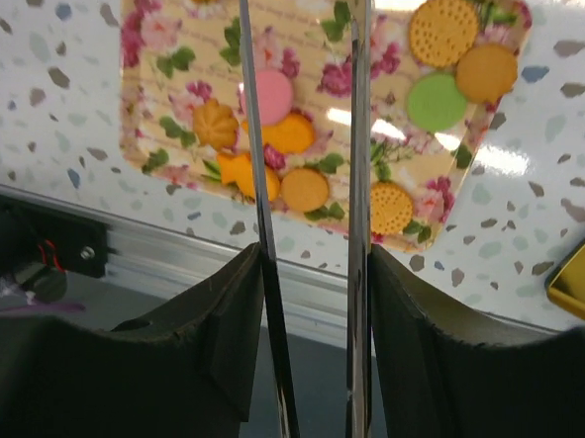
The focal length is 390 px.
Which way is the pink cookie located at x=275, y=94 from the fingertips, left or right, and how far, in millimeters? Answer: 33 mm to the left
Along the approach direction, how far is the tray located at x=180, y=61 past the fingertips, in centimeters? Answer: 21.4 cm
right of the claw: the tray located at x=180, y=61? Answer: no
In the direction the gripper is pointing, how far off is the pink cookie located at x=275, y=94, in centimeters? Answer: 17.7 cm
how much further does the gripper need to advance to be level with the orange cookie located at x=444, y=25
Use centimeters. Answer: 18.7 cm
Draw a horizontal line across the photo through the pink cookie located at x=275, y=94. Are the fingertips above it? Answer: no
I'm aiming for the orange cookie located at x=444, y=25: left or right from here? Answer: right
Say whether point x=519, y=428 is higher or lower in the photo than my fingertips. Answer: lower
